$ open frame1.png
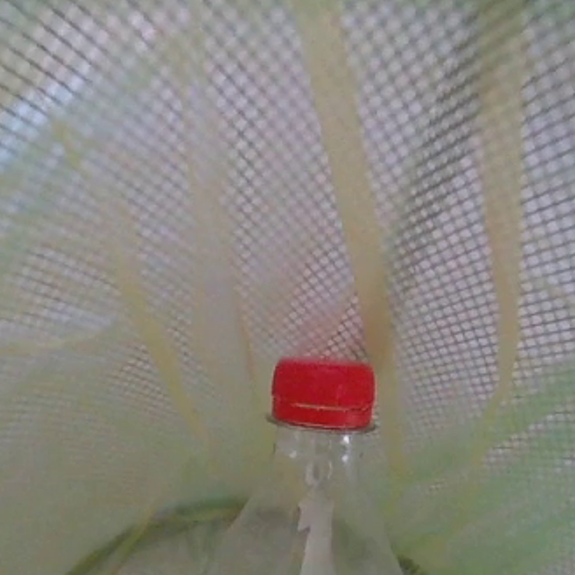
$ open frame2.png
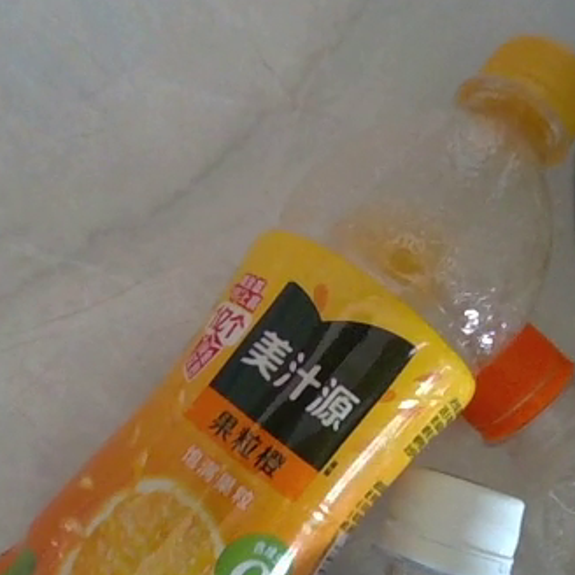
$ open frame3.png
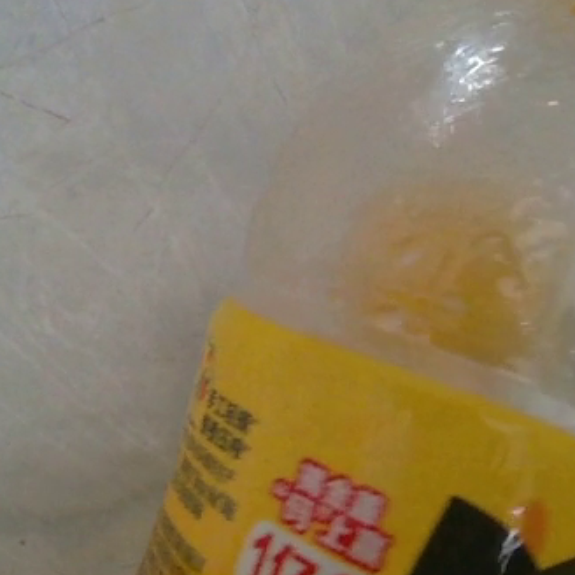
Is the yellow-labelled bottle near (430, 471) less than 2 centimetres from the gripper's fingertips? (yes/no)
No
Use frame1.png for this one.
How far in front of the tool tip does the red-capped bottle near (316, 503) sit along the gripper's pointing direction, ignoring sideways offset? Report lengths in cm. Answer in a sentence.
Looking down the gripper's axis, the fingertips are behind the red-capped bottle near (316, 503) by 8.5 centimetres.
